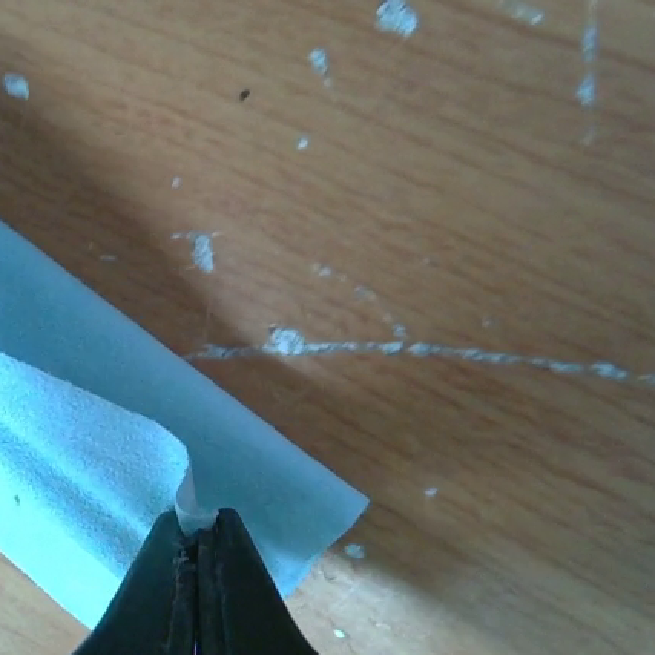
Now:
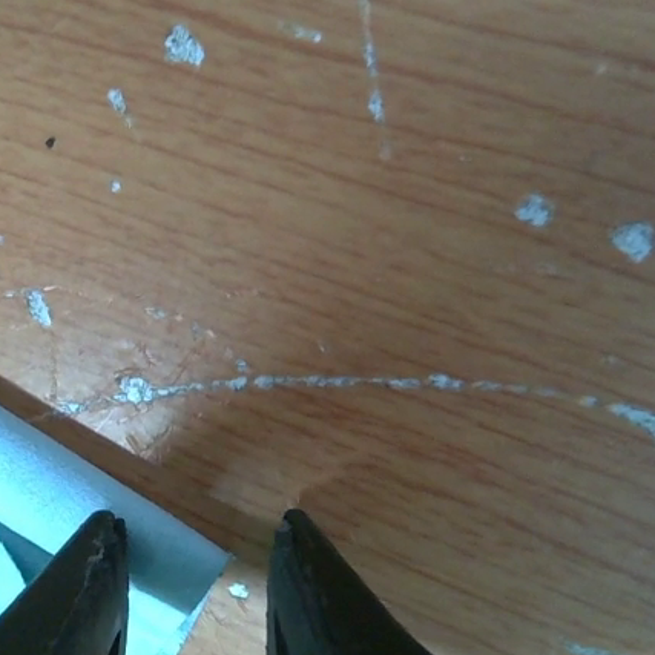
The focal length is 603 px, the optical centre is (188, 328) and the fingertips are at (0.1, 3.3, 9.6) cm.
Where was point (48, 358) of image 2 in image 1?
[204, 301]
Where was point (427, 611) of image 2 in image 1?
[550, 599]
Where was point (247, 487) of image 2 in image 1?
[383, 449]
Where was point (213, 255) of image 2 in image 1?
[390, 220]
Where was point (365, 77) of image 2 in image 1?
[580, 62]
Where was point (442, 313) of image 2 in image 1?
[620, 303]
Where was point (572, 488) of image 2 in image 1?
out of view
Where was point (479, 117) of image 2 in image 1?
out of view
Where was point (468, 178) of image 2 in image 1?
out of view
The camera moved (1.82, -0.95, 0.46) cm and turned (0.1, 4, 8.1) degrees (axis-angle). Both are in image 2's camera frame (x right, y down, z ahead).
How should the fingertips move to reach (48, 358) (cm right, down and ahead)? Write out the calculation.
Match in image 1: (204, 301)
Lens distortion: small
Corrected for the turn = (204, 301) rotated by (-0.1, -4, -8.1) degrees = (158, 303)
Shift in x = 158 − 48 = 110 px
Pixels from centre = 158 − 188 = -30 px
Depth = (focal length × move right − pixels from centre × move ahead) / shift = (603 × 1.82 − (-30) × 0.46) / 110 = (1097.46 − (-13.8)) / 110 = 1111.26 / 110 = 10.1 cm
Right of the camera = (x − centre x) × depth / focal length = (48 − 188) × 10.1 / 603 = -2.3 cm
Down from the camera = (y − centre y) × depth / focal length = (358 − 328) × 10.1 / 603 = 0.5 cm
From the fingertips = (right, down, depth) − fingertips = (-2.3, 0.5, 10.1) − (0.1, 3.3, 9.6) = (-2.4, -2.8, 0.5) cm
If I closed now, would that point be between the fingertips? no
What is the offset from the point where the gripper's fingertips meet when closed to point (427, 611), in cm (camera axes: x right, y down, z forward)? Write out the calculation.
Match in image 1: (550, 599)
Lens distortion: small
Corrected for the turn = (550, 599) rotated by (-0.1, -4, -8.1) degrees = (528, 541)
Shift in x = 528 − 427 = 101 px
Pixels from centre = 528 − 188 = 340 px
Depth = (focal length × move right − pixels from centre × move ahead) / shift = (603 × 1.82 − 340 × 0.46) / 101 = (1097.46 − 156.4) / 101 = 941.06 / 101 = 9.3 cm
Right of the camera = (x − centre x) × depth / focal length = (427 − 188) × 9.3 / 603 = 3.7 cm
Down from the camera = (y − centre y) × depth / focal length = (611 − 328) × 9.3 / 603 = 4.4 cm
From the fingertips = (right, down, depth) − fingertips = (3.7, 4.4, 9.3) − (0.1, 3.3, 9.6) = (3.6, 1.1, -0.3) cm
If I closed now, would that point be between the fingertips? maybe
